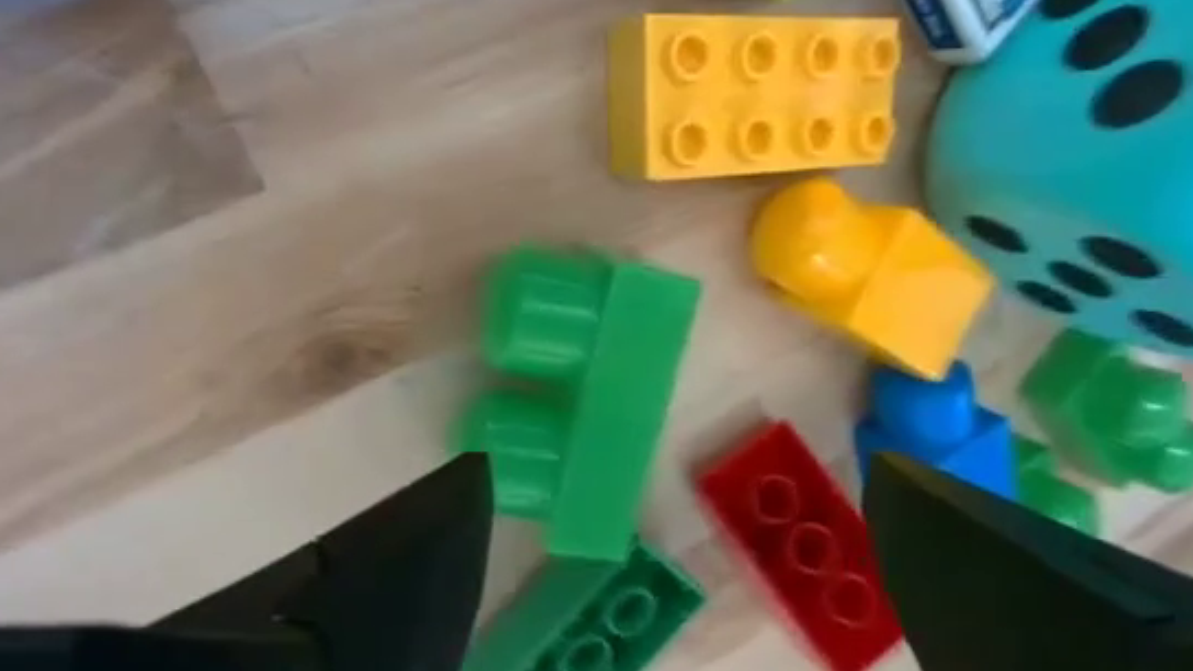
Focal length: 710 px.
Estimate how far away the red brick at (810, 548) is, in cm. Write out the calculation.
True size ≈ 6.4 cm
Edge pixels: (739, 448), (883, 652)
Size in the image = sqrt((883 - 739)^2 + (652 - 448)^2) = 250 px
Depth = focal length * true size / size in the image = 710 * 6.4 / 250 = 18.2 cm
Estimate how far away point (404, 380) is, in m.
0.157
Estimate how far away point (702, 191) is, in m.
0.173
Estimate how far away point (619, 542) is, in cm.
15.5
